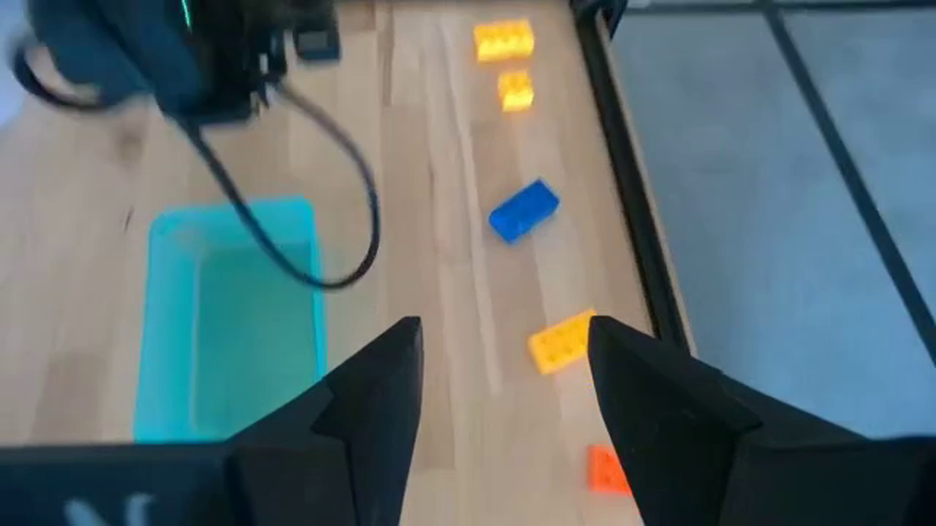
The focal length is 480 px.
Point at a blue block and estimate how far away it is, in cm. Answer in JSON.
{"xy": [531, 205], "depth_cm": 46.0}
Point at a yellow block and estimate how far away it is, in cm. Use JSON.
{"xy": [560, 342], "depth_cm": 41.2}
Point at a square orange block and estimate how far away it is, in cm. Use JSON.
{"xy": [515, 82], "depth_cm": 51.2}
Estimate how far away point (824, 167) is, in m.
1.53
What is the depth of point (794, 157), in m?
1.53
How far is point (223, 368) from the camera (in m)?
0.40
